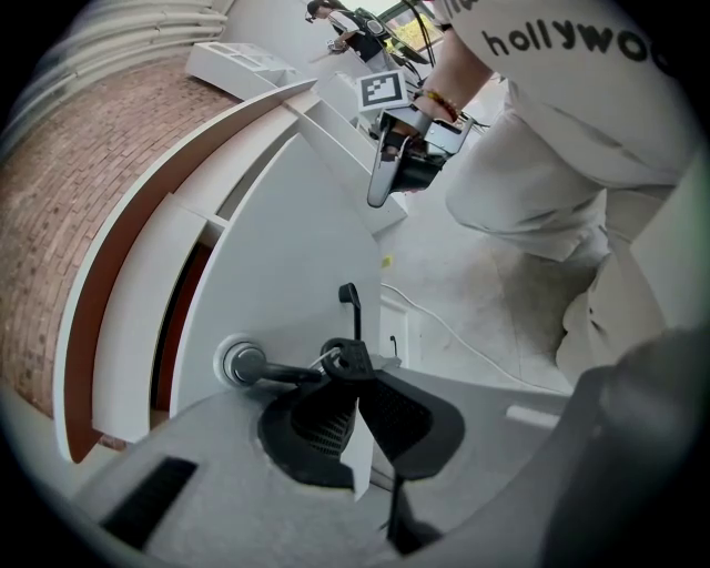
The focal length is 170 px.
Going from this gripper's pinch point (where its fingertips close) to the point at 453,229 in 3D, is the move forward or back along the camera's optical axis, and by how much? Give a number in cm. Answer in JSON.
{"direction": "forward", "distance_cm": 47.7}

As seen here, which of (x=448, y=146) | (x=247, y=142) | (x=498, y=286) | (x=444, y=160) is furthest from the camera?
(x=498, y=286)

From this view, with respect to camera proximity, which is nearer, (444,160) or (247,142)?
(444,160)

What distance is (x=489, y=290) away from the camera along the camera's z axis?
1.428 feet

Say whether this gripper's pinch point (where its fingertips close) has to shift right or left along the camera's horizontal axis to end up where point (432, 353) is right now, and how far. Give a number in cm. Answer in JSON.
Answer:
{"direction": "right", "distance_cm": 24.6}

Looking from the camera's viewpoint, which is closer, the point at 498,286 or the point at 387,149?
the point at 387,149

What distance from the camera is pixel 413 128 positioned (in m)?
0.166

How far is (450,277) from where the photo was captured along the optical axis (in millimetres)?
541

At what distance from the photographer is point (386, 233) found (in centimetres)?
85.1

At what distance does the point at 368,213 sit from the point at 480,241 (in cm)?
51.1

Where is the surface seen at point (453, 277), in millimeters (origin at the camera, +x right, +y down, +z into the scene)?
(341, -7, 535)

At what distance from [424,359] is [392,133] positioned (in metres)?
0.598

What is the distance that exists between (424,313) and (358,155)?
2.761ft

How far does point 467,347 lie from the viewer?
0.427m

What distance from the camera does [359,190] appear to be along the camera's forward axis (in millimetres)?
678

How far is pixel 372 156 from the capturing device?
77.9 centimetres

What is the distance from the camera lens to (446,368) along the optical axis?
17.63 inches

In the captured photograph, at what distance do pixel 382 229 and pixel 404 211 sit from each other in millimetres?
159

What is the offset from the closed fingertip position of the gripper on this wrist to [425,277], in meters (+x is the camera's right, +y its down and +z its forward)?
(0.261, -0.061, 0.505)

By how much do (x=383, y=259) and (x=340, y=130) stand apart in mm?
678

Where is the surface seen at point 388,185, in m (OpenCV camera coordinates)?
(0.047, -0.131, 0.212)

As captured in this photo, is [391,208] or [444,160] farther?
[391,208]

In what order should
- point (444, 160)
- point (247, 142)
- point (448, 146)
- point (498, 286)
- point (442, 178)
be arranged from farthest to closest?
1. point (442, 178)
2. point (498, 286)
3. point (247, 142)
4. point (444, 160)
5. point (448, 146)

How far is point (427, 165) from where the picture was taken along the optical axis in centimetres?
21.9

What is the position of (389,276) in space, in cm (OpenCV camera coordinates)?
(15.6, -1.4, 74.2)

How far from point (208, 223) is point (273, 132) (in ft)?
1.090

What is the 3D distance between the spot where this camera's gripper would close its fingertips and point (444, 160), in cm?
27.9
